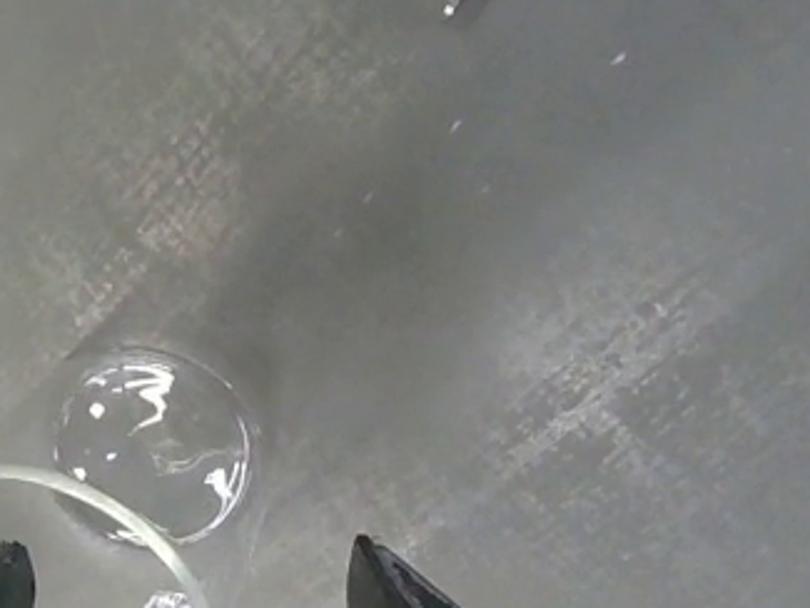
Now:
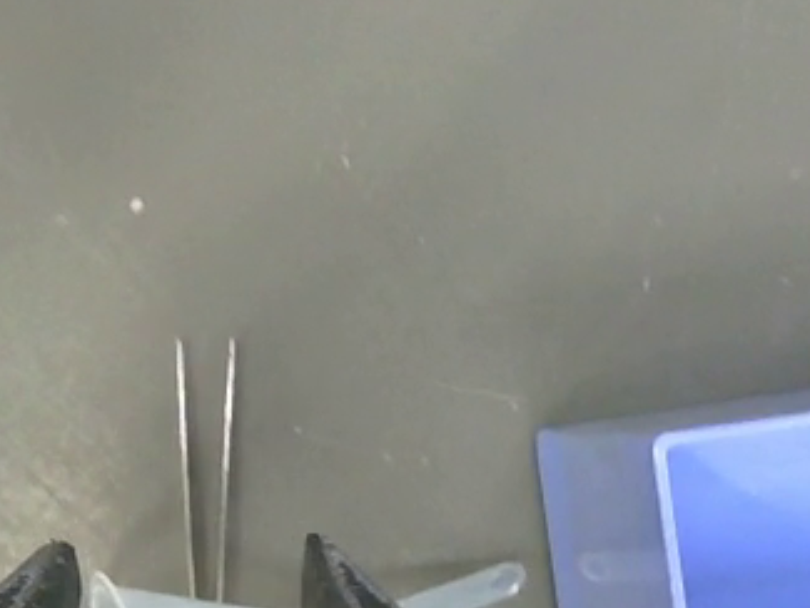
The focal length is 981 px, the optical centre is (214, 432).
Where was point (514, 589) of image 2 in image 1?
out of view
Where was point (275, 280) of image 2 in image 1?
out of view
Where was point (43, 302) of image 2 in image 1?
out of view
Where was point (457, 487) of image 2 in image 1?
out of view
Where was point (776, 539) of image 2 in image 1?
out of view
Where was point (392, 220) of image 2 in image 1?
out of view
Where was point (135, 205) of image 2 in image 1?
out of view
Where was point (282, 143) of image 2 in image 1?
out of view
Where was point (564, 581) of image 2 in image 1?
out of view
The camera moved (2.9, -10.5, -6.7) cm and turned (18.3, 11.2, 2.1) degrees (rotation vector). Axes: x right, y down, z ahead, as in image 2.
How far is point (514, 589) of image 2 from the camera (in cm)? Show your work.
In image 1: out of view, so can't triangulate
Depth ≈ 24.4 cm
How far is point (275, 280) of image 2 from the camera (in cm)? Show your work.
In image 1: out of view, so can't triangulate
Depth ≈ 23.9 cm
